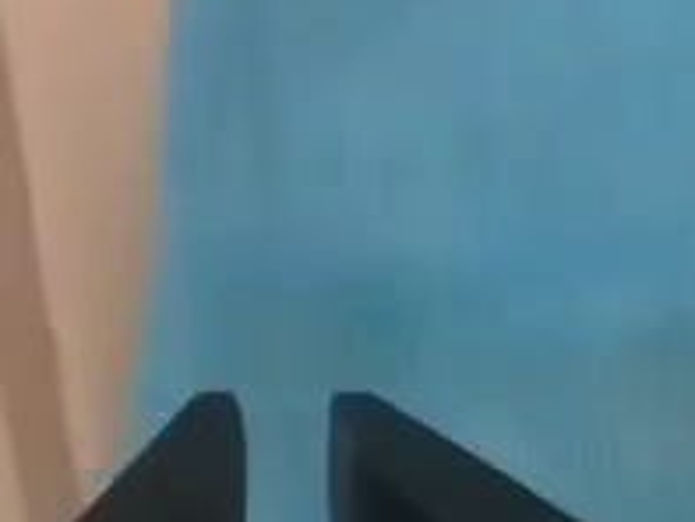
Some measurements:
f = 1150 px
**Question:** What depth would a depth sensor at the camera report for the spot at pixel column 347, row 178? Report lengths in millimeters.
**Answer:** 227 millimeters.

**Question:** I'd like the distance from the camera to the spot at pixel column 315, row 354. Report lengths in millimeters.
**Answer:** 205 millimeters.

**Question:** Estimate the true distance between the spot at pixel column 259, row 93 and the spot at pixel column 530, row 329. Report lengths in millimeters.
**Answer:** 77 millimeters.

